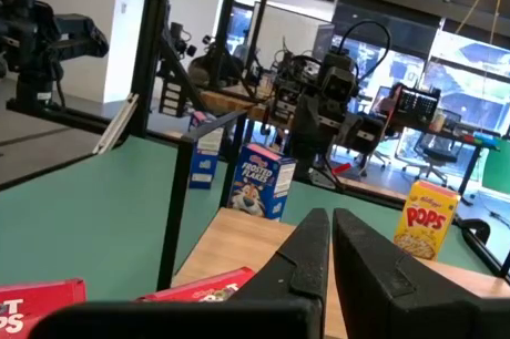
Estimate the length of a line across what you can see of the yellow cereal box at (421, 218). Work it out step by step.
Real size ≈ 6.7 cm
Endpoints: (404, 212), (447, 228)
Size in pixels = √((447 − 404)² + (228 − 212)²) = 46 px
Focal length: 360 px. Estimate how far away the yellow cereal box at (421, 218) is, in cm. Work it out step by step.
Depth = focal length × real size / size in pixels = 360 × 6.7 / 46 = 52.4 cm
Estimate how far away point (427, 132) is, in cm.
360.6
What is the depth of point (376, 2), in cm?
398.0
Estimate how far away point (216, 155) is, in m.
0.621
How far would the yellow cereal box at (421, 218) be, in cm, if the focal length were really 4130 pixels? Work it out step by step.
Depth = focal length × real size / size in pixels = 4130 × 6.7 / 46 = 601.5 cm
